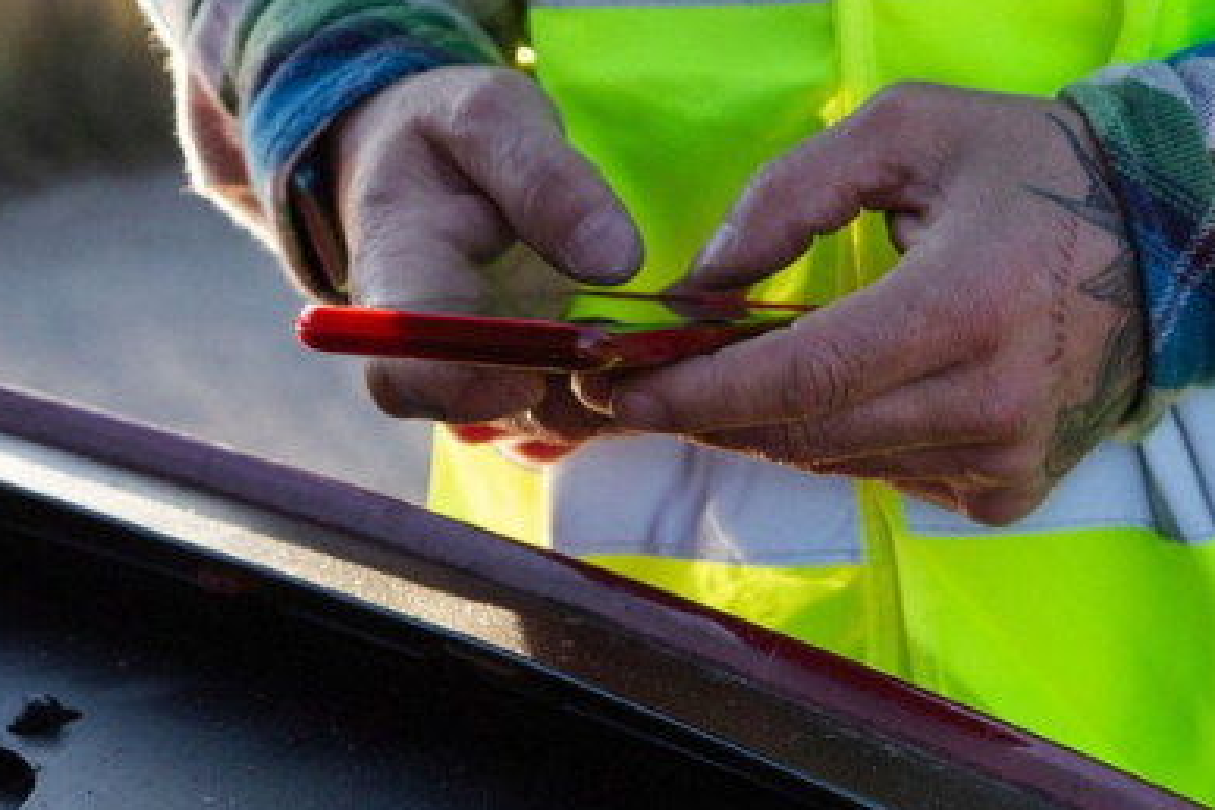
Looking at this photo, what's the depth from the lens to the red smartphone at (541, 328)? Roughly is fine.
Approximately 123 cm
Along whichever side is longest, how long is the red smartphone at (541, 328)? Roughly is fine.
Approximately 14 cm
